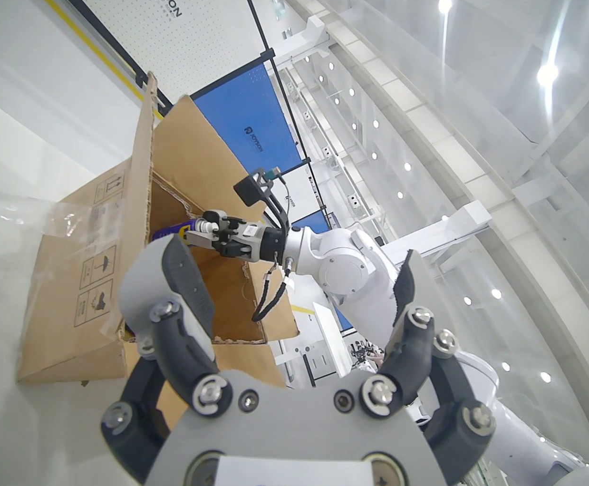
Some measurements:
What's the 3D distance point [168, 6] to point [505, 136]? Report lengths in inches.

243.4 inches

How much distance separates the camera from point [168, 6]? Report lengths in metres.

It's about 1.458 metres away.

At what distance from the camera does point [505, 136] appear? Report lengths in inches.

175.0 inches.

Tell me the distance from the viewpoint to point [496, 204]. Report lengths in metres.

Depth: 4.988 metres.

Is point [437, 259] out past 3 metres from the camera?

yes

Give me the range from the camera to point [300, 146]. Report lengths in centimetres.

About 292.1 centimetres.

